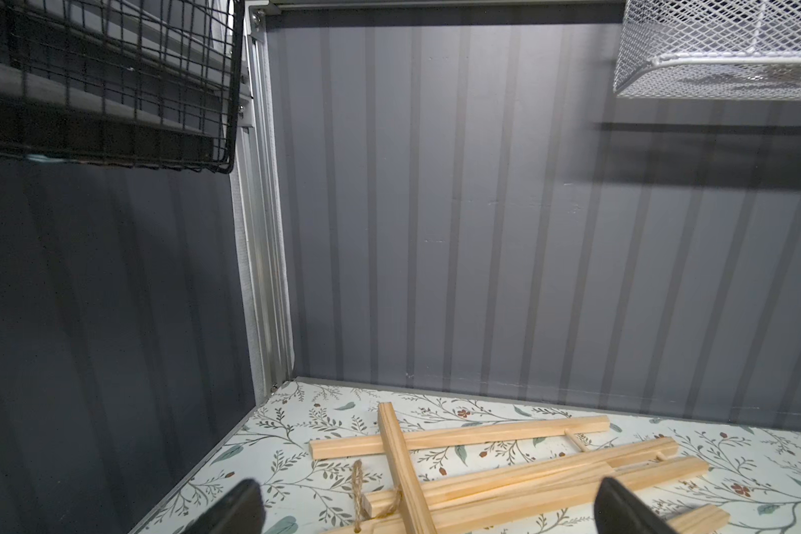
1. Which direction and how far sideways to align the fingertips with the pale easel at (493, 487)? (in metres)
0.062 meters to the right
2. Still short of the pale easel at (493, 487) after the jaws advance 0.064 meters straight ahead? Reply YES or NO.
YES
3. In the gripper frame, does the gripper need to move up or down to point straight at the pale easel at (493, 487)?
down
